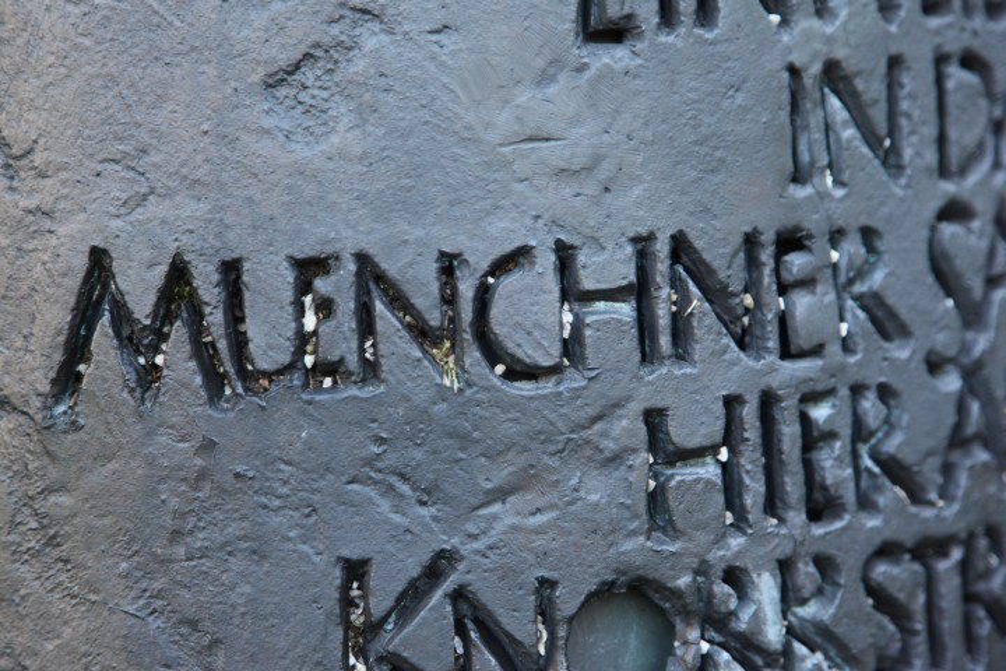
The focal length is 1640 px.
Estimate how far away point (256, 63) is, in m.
0.430
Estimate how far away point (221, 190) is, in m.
0.430
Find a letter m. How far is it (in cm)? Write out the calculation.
Position in the image: (133, 338)
Edges: (60, 361), (204, 316)
Size in the image = √((204 - 60)² + (361 - 316)²) = 151 px
Actual size ≈ 4.0 cm
Distance = focal length × actual size / size in the image = 1640 × 4.0 / 151 = 43.4 cm
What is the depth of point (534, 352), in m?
0.442
